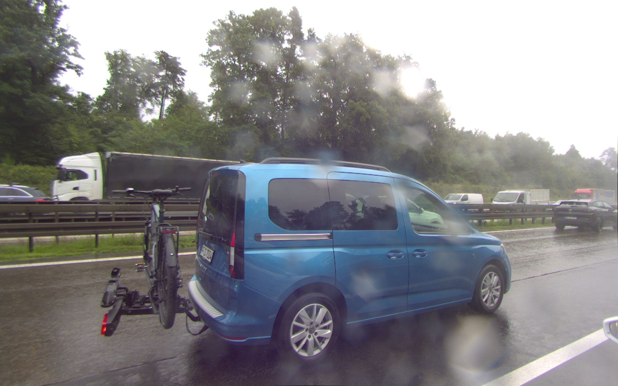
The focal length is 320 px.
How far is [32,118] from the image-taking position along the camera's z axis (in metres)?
33.4

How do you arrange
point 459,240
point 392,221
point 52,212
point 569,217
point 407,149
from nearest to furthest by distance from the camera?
1. point 392,221
2. point 459,240
3. point 52,212
4. point 569,217
5. point 407,149

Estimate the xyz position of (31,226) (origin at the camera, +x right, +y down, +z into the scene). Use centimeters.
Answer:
(-658, 71, 744)

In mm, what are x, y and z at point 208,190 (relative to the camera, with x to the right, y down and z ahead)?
(-832, -36, 2556)

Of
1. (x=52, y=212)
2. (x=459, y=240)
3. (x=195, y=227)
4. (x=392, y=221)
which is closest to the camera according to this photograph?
(x=195, y=227)

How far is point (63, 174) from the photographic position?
2950cm

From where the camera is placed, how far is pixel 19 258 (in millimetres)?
7085

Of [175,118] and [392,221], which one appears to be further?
[175,118]

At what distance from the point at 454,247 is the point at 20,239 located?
10143 millimetres

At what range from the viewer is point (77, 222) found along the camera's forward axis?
309 inches

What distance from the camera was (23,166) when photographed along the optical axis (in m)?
28.5

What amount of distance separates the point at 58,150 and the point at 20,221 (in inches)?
1593

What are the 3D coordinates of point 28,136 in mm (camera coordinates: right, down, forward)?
(-32060, -6432, 35933)

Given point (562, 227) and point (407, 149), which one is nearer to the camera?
point (562, 227)

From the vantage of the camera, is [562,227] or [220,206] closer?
[220,206]

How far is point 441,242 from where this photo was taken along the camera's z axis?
12.1ft

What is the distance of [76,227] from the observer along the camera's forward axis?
25.8 ft

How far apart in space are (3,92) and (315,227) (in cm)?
4421

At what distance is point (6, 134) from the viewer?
32217mm

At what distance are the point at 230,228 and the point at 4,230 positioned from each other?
7.92 meters

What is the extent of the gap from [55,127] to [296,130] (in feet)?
95.1

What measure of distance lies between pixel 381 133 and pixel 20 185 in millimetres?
51589

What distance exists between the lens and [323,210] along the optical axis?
293 cm
